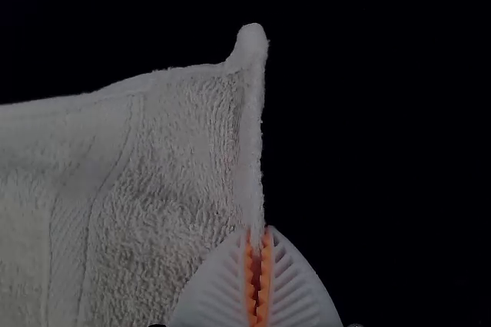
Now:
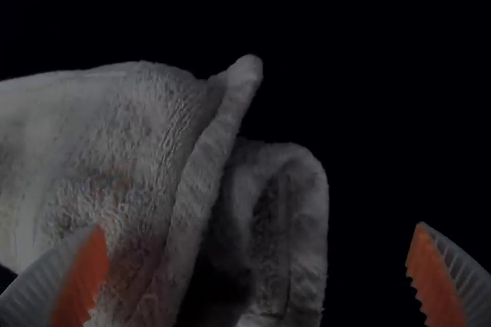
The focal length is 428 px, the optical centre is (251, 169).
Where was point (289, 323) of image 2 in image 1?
out of view
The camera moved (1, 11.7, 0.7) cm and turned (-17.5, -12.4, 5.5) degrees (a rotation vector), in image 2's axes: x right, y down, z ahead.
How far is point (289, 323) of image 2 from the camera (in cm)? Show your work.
Match in image 1: out of view, so can't triangulate
Depth ≈ 12.8 cm
